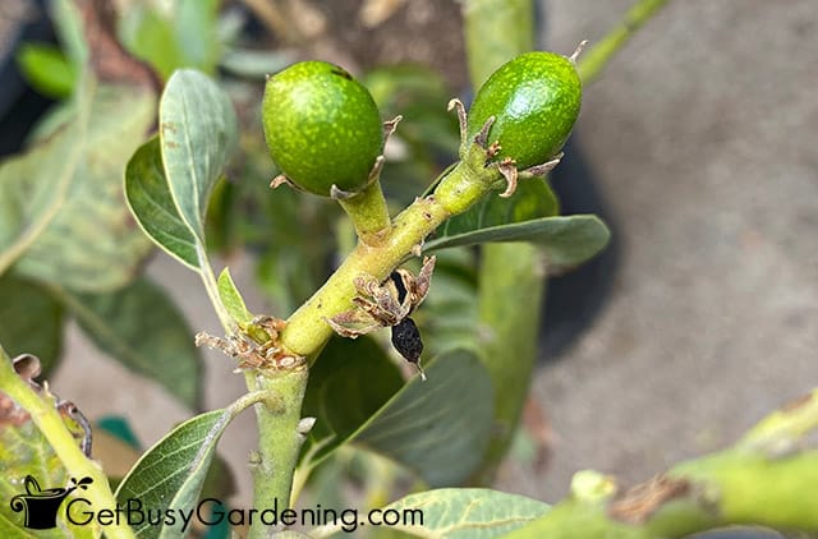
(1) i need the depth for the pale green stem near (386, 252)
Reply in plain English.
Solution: In this image, the depth of the pale green stem near (386, 252) is roughly 6.5 inches.
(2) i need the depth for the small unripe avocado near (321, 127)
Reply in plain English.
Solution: In this image, the depth of the small unripe avocado near (321, 127) is roughly 6.1 inches.
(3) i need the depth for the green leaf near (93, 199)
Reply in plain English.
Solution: In this image, the depth of the green leaf near (93, 199) is roughly 11.7 inches.
